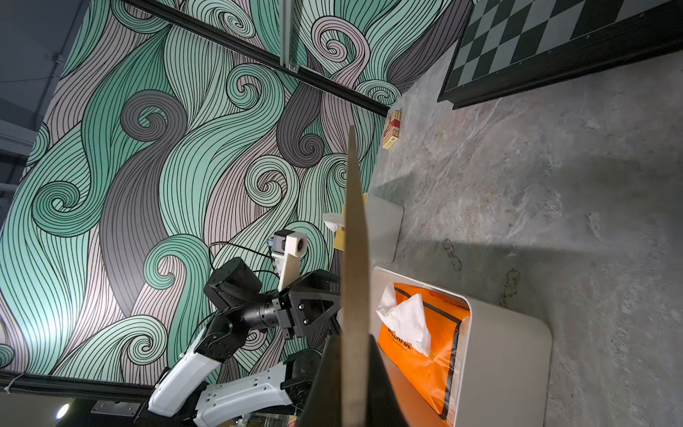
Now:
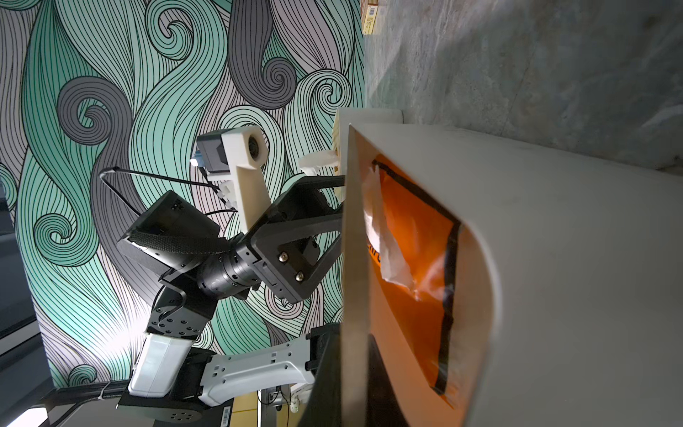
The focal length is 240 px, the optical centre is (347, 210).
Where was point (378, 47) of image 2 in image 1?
[392, 161]
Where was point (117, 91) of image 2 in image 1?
[183, 110]
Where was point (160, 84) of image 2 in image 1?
[219, 118]
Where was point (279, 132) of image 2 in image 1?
[297, 185]
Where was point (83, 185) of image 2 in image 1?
[111, 168]
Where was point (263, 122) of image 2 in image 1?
[288, 173]
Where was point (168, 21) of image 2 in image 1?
[244, 82]
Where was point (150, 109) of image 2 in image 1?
[203, 133]
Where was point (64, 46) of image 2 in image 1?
[157, 66]
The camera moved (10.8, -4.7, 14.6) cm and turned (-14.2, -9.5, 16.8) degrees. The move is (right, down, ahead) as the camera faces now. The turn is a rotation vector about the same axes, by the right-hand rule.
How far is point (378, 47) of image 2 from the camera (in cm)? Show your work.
Same point in image 1: (392, 161)
Lens distortion: small, but non-square pixels can throw off triangulation
Depth ≈ 44.8 cm
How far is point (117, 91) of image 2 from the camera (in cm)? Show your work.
Same point in image 1: (183, 110)
Lens distortion: small, but non-square pixels can throw off triangulation
Depth ≈ 62.1 cm
